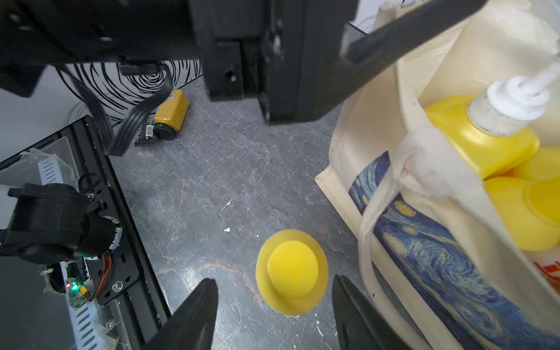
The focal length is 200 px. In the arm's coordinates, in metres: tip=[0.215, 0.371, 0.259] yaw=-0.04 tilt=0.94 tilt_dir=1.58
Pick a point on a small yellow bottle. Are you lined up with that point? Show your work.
Small yellow bottle: at (292, 269)
Going straight down, the gripper lands at: (276, 285)
Error right in the image ~ 0.009 m
Error up in the image ~ 0.006 m
Image right, in the arm's axes = (cos(yaw), sin(yaw)) = (cos(-0.04), sin(-0.04)) = (0.999, -0.040)
Image up, in the arm's axes = (-sin(yaw), cos(yaw)) = (0.040, 0.999)
Move = error right * image right + error up * image up = 0.009 * (0.999, -0.040) + 0.006 * (0.040, 0.999) = (0.009, 0.006) m
Target = tip + move = (0.215, 0.371) + (0.009, 0.006) = (0.224, 0.377) m
Length of the move = sqrt(0.009**2 + 0.006**2) = 0.011 m
Lined up (within 0.02 m)? 0.011 < 0.02, so yes
